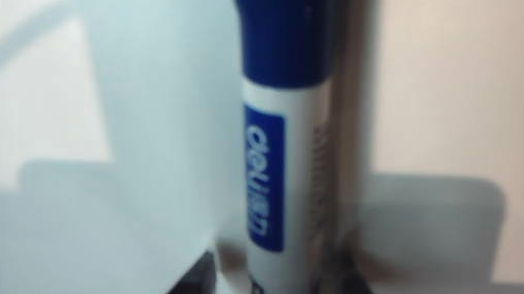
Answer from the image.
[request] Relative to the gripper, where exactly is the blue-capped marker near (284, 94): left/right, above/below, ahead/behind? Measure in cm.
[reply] 0.3 cm right, 4.2 cm up and 0.1 cm back.
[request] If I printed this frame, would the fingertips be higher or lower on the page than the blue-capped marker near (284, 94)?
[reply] Lower.
